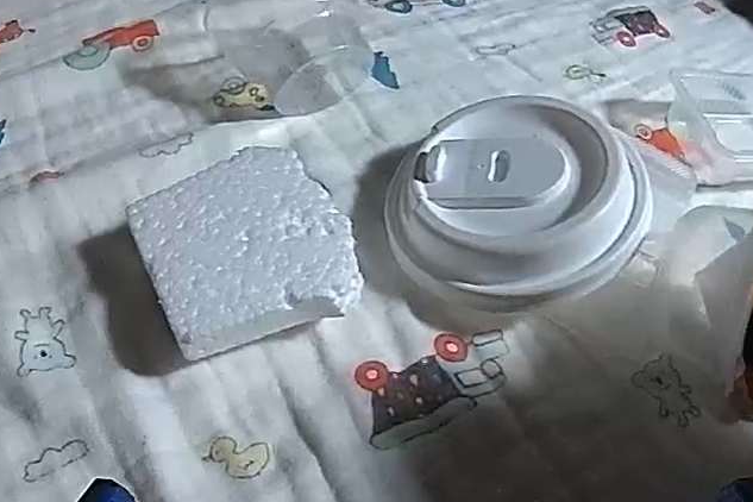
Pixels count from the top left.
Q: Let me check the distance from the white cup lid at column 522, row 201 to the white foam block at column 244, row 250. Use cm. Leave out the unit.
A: 9.1
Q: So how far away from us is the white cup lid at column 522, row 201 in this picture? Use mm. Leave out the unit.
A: 238
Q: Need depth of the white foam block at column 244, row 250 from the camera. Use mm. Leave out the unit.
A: 218
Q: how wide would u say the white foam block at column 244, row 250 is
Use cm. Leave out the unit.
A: 6.2
